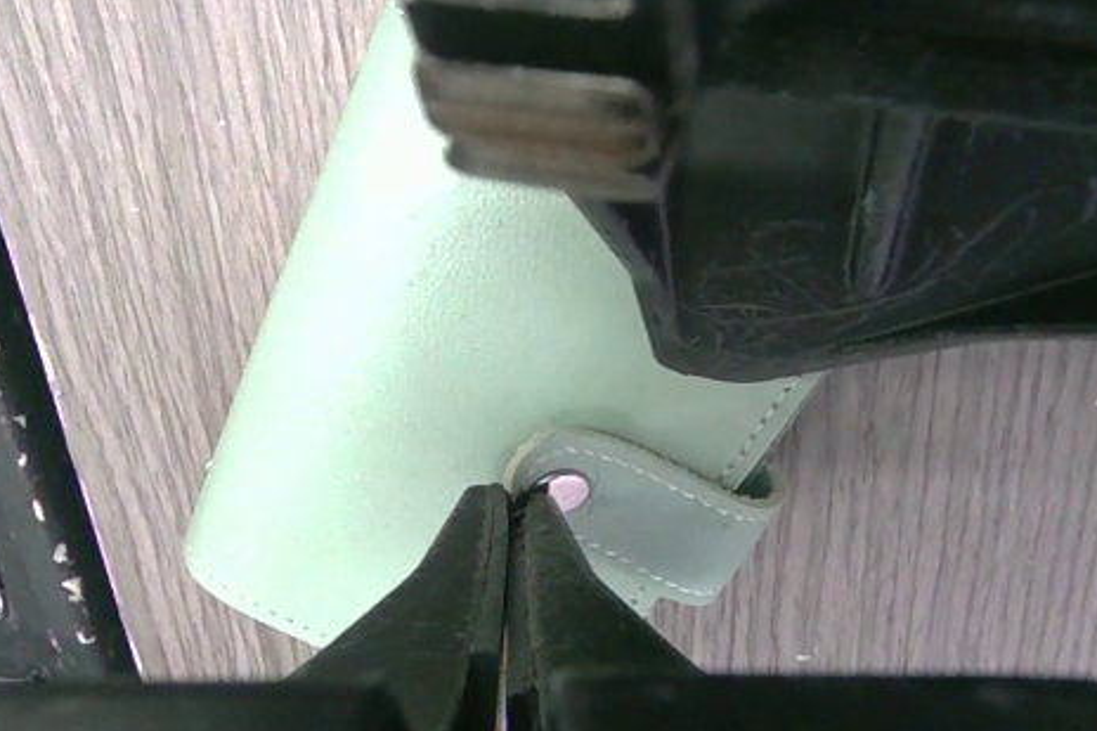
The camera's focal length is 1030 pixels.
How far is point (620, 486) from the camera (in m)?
0.146
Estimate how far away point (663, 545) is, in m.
0.151
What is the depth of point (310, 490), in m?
0.153
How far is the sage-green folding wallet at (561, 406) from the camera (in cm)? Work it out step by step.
Physical size: about 7.9 cm
Endpoints: (275, 296), (780, 491)
Size in the image = sqrt((780 - 275)^2 + (491 - 296)^2) = 541 px
Depth = focal length * physical size / size in the image = 1030 * 7.9 / 541 = 15.0 cm
